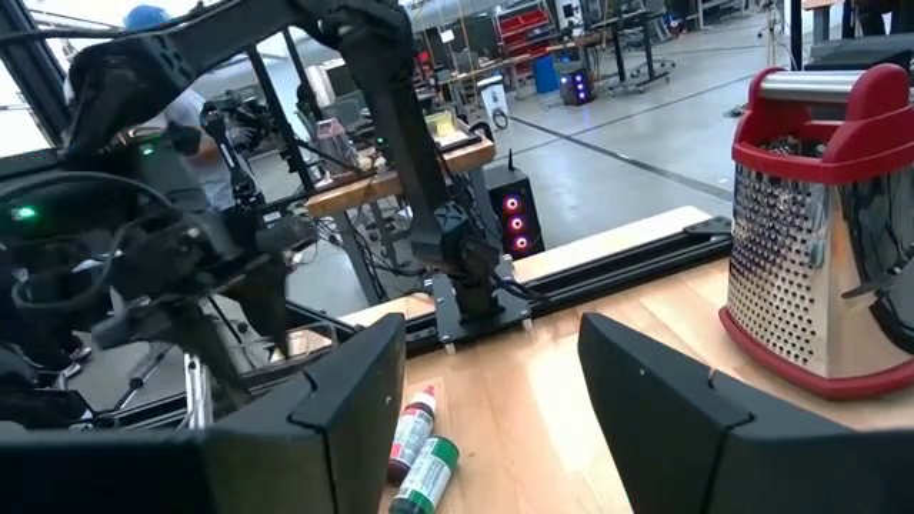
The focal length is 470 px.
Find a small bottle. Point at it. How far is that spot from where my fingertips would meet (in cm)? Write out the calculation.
Where the fingertips would meet: at (499, 332), depth ≈ 10.9 cm
Small bottle: at (417, 419), depth ≈ 46.8 cm
Ahead = object depth - fingertip depth = 46.8 - 10.9 = 35.9 cm
Right of the fingertips ≈ -4.8 cm
Down from the fingertips ≈ 14.9 cm
Straight-line distance = sqrt(ahead^2 + right^2 + down^2) = sqrt(35.9^2 + (-4.8)^2 + 14.9^2) = 39.2 cm
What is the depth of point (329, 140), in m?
1.99
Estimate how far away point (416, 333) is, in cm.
63.3
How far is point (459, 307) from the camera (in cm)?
63.2
